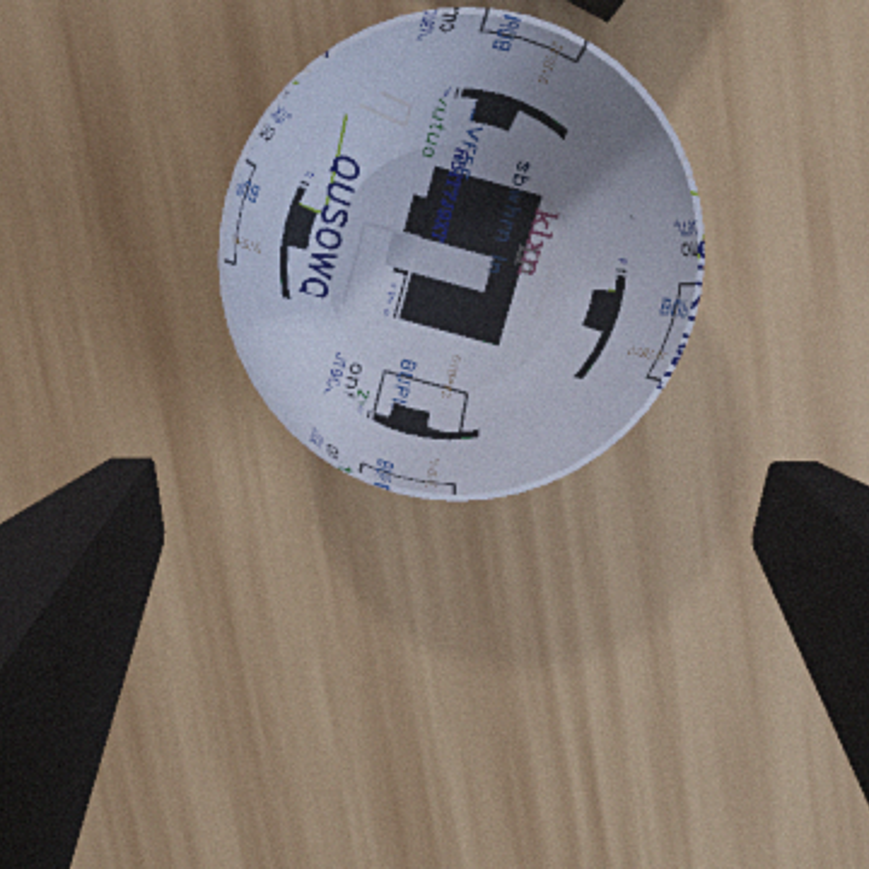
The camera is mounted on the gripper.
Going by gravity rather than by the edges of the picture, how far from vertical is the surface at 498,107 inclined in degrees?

43 deg

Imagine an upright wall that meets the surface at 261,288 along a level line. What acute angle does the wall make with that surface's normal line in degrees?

56 deg

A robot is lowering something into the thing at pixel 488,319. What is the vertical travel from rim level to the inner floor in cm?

2.7 cm

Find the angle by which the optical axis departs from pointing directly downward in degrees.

8 deg

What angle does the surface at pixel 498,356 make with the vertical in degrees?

90 deg

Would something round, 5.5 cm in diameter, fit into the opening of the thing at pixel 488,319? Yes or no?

Yes

